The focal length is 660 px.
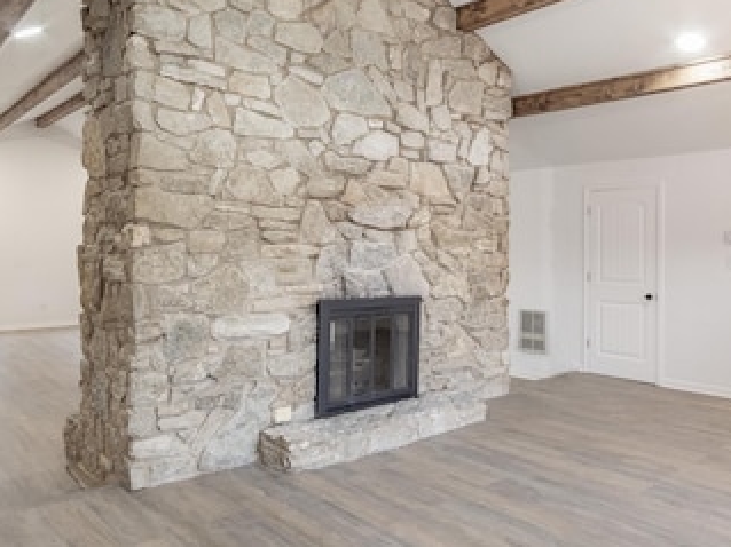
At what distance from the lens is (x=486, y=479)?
12.6 feet

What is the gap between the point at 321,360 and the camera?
4446 millimetres

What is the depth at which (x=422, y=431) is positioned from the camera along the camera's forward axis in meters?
4.62

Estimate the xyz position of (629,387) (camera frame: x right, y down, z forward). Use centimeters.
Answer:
(255, 110, 619)

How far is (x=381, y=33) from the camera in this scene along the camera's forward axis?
4.81 meters

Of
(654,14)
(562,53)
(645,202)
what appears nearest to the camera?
(654,14)

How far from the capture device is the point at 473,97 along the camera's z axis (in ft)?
17.9

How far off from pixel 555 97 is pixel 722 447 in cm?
317

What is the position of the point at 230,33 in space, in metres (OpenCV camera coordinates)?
(-0.80, -1.47, 4.04)

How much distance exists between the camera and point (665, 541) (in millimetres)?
2982

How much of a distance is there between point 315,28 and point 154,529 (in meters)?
3.14

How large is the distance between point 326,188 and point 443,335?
1587mm

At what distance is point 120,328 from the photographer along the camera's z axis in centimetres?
387

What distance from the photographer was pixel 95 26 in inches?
165

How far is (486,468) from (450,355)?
140 centimetres

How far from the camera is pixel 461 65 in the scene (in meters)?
5.36

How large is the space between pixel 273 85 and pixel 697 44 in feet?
10.1

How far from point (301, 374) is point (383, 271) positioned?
3.18ft

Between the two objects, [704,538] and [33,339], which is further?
[33,339]

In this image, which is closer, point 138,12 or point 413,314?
point 138,12

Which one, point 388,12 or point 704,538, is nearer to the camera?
point 704,538

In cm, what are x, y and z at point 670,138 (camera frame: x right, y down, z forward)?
(286, -127, 583)

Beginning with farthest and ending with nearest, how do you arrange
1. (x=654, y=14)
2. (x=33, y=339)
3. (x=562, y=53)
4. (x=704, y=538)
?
1. (x=33, y=339)
2. (x=562, y=53)
3. (x=654, y=14)
4. (x=704, y=538)
